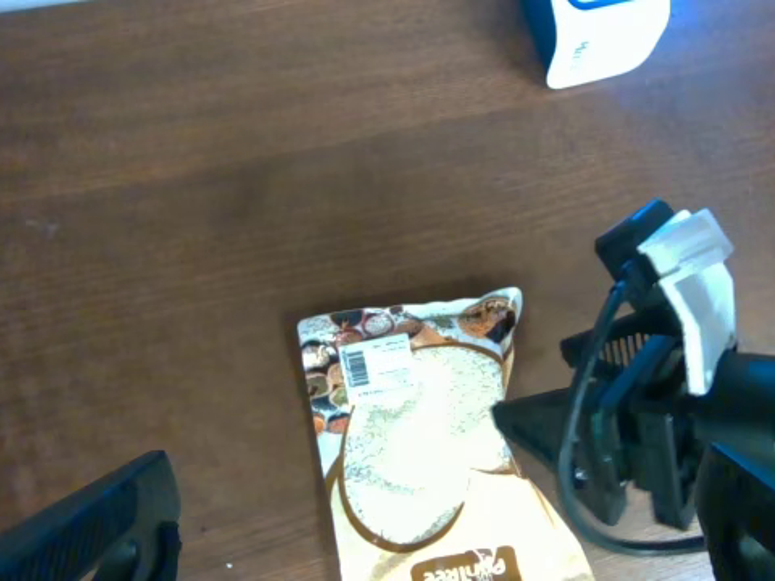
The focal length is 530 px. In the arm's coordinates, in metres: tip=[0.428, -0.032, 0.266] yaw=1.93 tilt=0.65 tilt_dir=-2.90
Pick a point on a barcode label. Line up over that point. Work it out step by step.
Barcode label: pixel (377, 360)
Where the gripper would land: (403, 415)
Offset right in the picture ~ -0.019 m
Offset up in the picture ~ 0.036 m
Picture right, in the arm's axes = (cos(yaw), sin(yaw)) = (cos(1.93), sin(1.93)) = (-0.352, 0.936)
Picture up, in the arm's axes = (-sin(yaw), cos(yaw)) = (-0.936, -0.352)
Move = offset right * picture right + offset up * picture up = -0.019 * (-0.352, 0.936) + 0.036 * (-0.936, -0.352) = (-0.027, -0.030) m
Goal = tip + move = (0.428, -0.032) + (-0.027, -0.030) = (0.401, -0.062) m
Distance to move = sqrt((-0.027)**2 + (-0.030)**2) = 0.040 m
Lined up before moving (within 0.02 m)? 0.040 >= 0.02, so no
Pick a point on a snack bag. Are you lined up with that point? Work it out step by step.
Snack bag: pixel (441, 515)
Where the gripper would land: (403, 415)
Offset right in the picture ~ 0.026 m
Offset up in the picture ~ -0.063 m
Picture right, in the arm's axes = (cos(yaw), sin(yaw)) = (cos(1.93), sin(1.93)) = (-0.352, 0.936)
Picture up, in the arm's axes = (-sin(yaw), cos(yaw)) = (-0.936, -0.352)
Move = offset right * picture right + offset up * picture up = 0.026 * (-0.352, 0.936) + (-0.063) * (-0.936, -0.352) = (0.050, 0.047) m
Goal = tip + move = (0.428, -0.032) + (0.050, 0.047) = (0.478, 0.015) m
Distance to move = sqrt(0.050**2 + 0.047**2) = 0.069 m
Lined up (within 0.02 m)? 0.069 >= 0.02, so no
